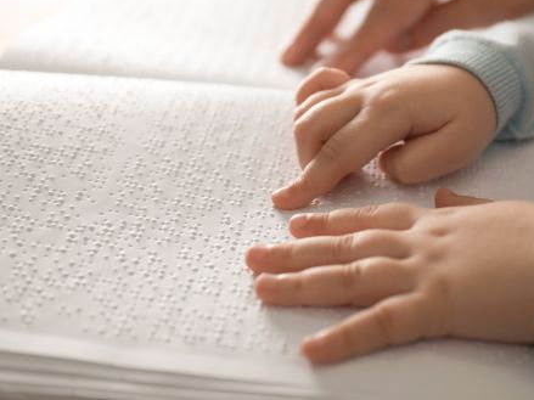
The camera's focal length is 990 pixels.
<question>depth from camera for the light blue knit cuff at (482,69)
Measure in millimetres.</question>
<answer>420</answer>
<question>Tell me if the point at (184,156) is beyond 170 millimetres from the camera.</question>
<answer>Yes.</answer>
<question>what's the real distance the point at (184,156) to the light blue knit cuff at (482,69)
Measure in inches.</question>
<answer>5.2</answer>
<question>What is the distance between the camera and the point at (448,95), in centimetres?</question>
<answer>40.5</answer>
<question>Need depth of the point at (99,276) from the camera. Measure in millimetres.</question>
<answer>354</answer>
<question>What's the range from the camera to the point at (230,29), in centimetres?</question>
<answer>52.7</answer>
